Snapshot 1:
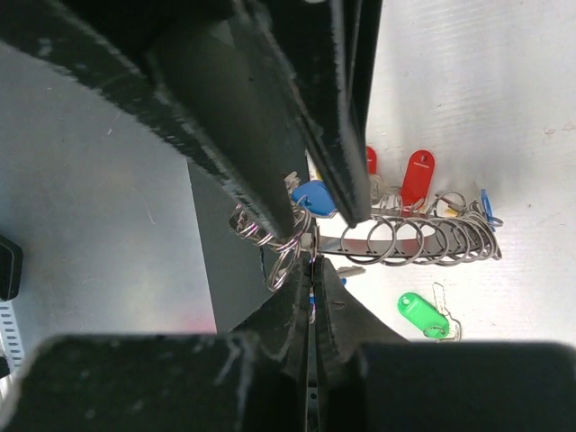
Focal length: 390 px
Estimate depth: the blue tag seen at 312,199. 17.2cm
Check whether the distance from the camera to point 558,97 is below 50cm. Yep
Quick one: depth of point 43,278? 51.7cm
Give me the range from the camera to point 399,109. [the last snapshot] 30.7cm
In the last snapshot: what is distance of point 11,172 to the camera 50.9cm
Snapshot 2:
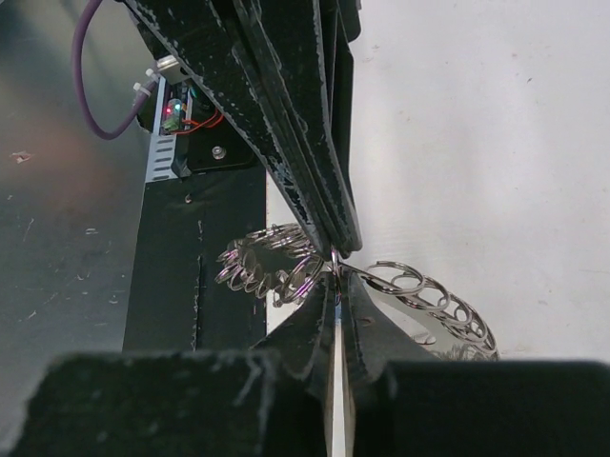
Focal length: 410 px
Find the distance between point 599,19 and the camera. 40.4cm
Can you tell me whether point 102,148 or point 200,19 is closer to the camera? Point 200,19
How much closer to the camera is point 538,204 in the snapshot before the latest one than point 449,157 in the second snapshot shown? 10.2cm
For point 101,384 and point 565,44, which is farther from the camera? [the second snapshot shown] Point 565,44
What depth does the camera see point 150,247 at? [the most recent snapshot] 40.5cm
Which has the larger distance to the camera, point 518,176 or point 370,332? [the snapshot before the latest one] Point 518,176
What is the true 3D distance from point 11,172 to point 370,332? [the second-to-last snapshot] 56.8cm
